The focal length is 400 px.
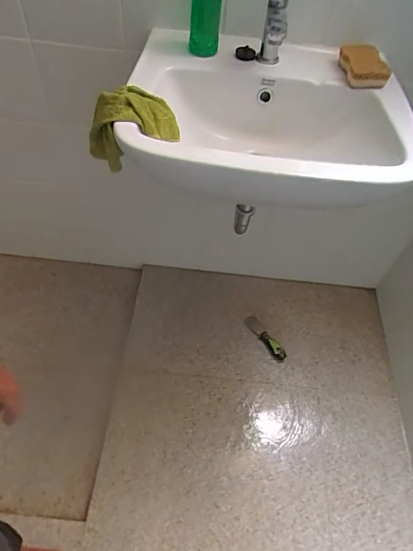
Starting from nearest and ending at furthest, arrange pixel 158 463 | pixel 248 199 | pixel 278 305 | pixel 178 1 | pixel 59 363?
pixel 248 199 < pixel 178 1 < pixel 158 463 < pixel 59 363 < pixel 278 305

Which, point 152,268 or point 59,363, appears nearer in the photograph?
point 59,363

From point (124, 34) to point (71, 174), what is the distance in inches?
20.56

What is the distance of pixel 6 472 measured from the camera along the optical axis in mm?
1036

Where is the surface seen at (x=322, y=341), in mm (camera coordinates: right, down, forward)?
(380, 215, 1299)

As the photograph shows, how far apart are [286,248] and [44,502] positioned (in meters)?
1.034

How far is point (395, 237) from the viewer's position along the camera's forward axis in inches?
50.04

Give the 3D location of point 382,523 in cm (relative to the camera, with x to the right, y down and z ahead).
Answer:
(44.5, 62.7, 100.4)

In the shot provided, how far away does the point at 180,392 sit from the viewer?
1168 mm

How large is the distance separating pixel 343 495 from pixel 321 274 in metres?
0.690

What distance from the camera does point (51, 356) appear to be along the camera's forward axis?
4.064ft

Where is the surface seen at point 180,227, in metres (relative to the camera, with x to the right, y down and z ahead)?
(-0.093, -0.170, 1.414)

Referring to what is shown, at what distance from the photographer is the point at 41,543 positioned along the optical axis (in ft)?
3.047

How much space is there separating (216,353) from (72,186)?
0.709 metres

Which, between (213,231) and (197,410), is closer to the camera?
(197,410)

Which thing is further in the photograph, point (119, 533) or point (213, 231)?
point (213, 231)

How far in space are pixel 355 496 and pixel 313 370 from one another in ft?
1.154

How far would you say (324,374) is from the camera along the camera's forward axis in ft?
4.039

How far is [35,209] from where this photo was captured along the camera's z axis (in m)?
1.355

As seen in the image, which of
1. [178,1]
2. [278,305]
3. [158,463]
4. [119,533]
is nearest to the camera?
[178,1]

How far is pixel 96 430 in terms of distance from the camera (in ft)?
3.626

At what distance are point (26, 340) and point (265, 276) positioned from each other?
2.733 ft

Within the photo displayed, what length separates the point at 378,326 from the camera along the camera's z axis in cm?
134.6
